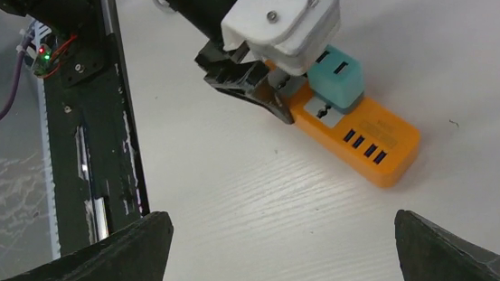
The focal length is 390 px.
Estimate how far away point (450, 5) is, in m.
0.350
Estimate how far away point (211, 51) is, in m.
0.291
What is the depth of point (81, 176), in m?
0.449
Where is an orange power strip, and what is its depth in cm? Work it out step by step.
Pixel: (372, 140)
Edges: (333, 152), (372, 100)
Size in the image = sqrt((372 - 333)^2 + (152 - 100)^2) = 65 px
Actual size: about 5.3 cm
Distance = focal length * actual size / size in the image = 390 * 5.3 / 65 = 31.8 cm
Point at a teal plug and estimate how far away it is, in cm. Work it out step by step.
Pixel: (335, 77)
Edges: (323, 99), (354, 59)
Size in the image = sqrt((354 - 323)^2 + (99 - 59)^2) = 51 px
Actual size: about 4.0 cm
Distance = focal length * actual size / size in the image = 390 * 4.0 / 51 = 30.6 cm
